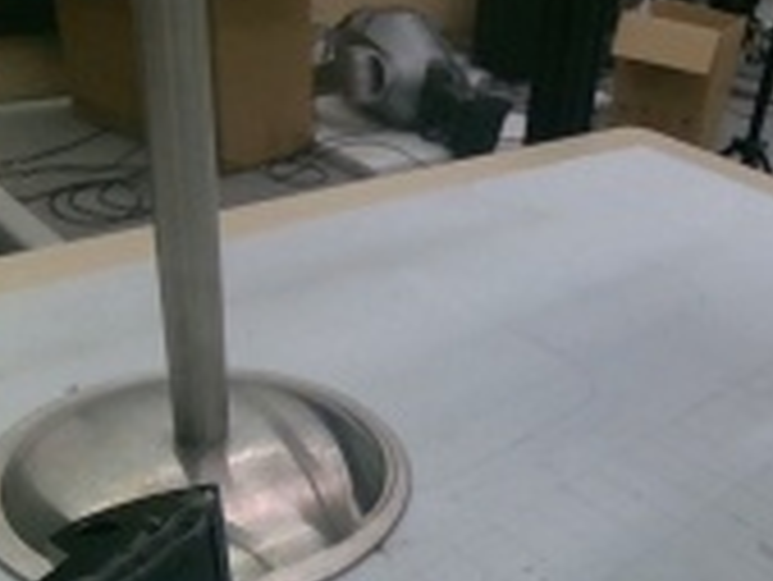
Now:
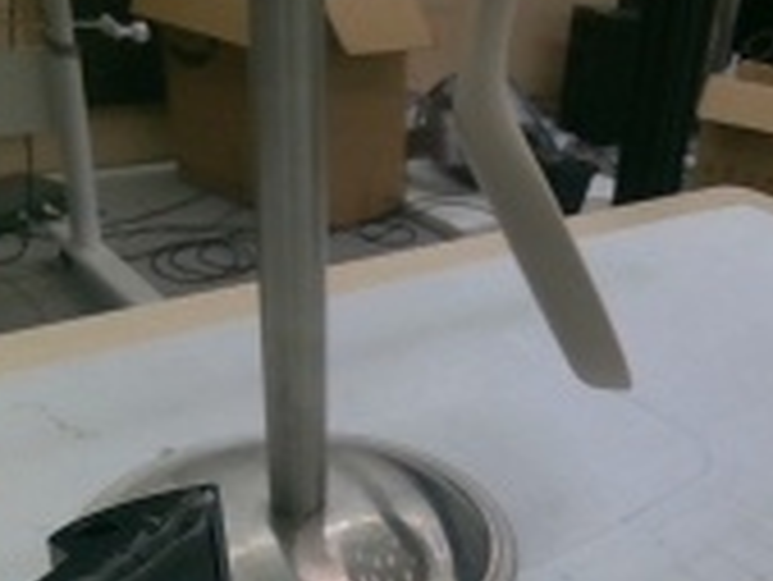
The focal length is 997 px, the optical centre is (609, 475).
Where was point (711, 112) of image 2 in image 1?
[624, 48]
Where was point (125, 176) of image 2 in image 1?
[16, 112]
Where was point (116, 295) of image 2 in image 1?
[12, 237]
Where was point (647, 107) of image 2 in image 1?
[558, 43]
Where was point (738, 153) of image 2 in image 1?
[652, 91]
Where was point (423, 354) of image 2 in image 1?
[323, 293]
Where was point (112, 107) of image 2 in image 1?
out of view
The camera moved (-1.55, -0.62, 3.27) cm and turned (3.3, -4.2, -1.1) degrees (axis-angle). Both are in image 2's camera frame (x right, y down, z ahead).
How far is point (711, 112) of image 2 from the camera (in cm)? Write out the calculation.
Match in image 1: (624, 48)
Lens distortion: small
With the camera's turn undone = (624, 48) rotated by (-3.3, 4.2, 1.1) degrees = (704, 114)
Shift in x = 704 - 711 = -7 px, too small to triangulate
Depth by eye ~ 269.1 cm
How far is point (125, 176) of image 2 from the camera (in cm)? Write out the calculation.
Match in image 1: (16, 112)
Lens distortion: small
With the camera's turn undone = (16, 112) rotated by (-3.3, 4.2, 1.1) degrees = (127, 178)
Shift in x = 127 - 125 = 2 px, too small to triangulate
Depth by eye ~ 237.9 cm
